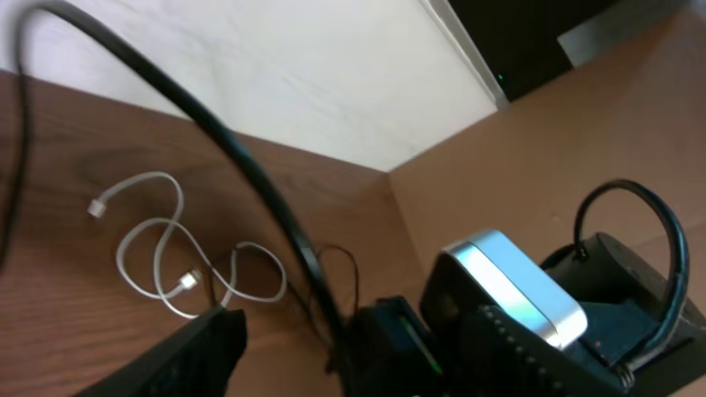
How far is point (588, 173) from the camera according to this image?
791 millimetres

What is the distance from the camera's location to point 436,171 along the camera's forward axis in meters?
0.979

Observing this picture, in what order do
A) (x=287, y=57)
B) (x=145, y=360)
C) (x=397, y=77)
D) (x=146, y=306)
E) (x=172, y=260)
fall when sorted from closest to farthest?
(x=145, y=360) < (x=146, y=306) < (x=172, y=260) < (x=287, y=57) < (x=397, y=77)

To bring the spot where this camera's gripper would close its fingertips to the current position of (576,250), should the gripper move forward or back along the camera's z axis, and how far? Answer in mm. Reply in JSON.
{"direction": "forward", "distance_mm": 82}

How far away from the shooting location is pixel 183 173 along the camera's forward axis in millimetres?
490

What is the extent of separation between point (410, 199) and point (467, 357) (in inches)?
35.67

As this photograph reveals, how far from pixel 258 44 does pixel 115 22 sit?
0.151 m

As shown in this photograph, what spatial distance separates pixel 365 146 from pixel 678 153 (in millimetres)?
641

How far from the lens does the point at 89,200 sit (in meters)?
0.377

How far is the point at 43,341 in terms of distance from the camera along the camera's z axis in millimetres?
301

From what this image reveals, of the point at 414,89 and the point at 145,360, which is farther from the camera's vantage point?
the point at 414,89

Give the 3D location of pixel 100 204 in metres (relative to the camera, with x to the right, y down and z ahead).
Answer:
(-0.273, 0.006, 0.380)

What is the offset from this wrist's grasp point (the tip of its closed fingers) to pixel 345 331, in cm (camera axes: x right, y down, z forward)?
(-0.3, 2.7, 6.9)

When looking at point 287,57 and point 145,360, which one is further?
point 287,57

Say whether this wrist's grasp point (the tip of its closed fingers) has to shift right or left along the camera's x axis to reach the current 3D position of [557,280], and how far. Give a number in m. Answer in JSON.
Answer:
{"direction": "right", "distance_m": 0.098}

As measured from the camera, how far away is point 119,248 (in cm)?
38.0

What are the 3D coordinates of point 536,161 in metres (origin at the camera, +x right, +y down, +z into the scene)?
(0.430, -0.088, 0.847)

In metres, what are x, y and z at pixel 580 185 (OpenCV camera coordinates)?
(0.506, -0.029, 0.799)

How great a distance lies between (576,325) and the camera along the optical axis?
0.097 m

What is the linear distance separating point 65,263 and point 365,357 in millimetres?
334

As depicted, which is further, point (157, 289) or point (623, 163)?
point (623, 163)

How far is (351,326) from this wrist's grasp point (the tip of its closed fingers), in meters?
0.071

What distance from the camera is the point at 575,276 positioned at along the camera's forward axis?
0.167 metres

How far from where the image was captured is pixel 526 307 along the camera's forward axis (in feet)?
0.327

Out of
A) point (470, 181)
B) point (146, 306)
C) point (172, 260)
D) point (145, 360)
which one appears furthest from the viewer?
point (470, 181)

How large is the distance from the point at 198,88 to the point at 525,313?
50.0 centimetres

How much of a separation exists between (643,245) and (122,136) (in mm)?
952
